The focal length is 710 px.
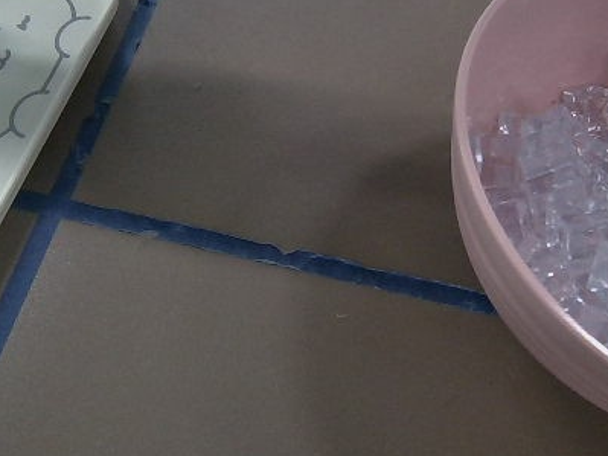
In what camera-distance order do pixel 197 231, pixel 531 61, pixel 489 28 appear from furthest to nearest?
pixel 197 231 > pixel 531 61 > pixel 489 28

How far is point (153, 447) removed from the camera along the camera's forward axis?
26.9 centimetres

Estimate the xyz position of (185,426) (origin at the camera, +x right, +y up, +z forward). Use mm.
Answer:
(-45, -75, 273)

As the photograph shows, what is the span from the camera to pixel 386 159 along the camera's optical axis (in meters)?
0.334

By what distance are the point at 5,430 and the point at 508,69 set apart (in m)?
0.237

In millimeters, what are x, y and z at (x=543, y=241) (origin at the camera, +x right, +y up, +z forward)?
(85, -5, 252)

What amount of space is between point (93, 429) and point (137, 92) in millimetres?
159

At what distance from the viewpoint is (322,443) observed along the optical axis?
0.274 meters

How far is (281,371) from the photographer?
0.285 meters

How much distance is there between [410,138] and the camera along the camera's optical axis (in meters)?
0.341

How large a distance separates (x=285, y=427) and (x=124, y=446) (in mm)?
60

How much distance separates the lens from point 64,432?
10.63 inches

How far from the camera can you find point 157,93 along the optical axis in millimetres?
344

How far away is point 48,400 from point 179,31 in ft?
0.630

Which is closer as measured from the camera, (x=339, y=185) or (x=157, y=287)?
(x=157, y=287)

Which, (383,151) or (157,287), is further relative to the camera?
(383,151)

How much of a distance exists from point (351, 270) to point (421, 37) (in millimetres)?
143

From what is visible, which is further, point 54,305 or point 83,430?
point 54,305

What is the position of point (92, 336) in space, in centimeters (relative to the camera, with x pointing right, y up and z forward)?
(-8.4, -4.3, 28.7)

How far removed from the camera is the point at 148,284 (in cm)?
29.9

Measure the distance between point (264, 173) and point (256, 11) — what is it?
0.102 meters

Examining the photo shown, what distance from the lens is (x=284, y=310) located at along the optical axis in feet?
0.973

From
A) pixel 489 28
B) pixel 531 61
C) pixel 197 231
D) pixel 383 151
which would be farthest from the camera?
pixel 383 151
